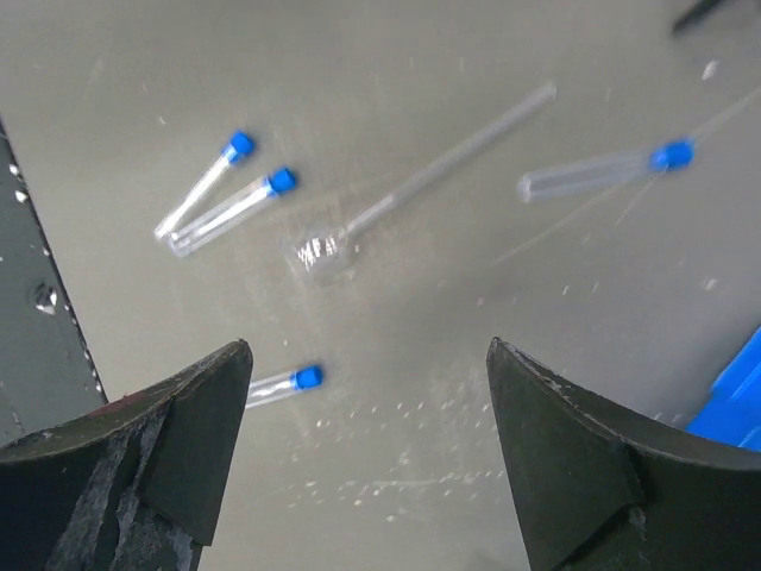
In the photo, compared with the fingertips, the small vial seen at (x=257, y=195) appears higher.
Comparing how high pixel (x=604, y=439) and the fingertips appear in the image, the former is lower.
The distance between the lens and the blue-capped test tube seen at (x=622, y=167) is 10.0 inches.
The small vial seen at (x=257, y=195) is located 6.4 inches from the end effector's fingertips.
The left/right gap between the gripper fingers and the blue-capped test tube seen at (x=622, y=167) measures 5.4 inches right.
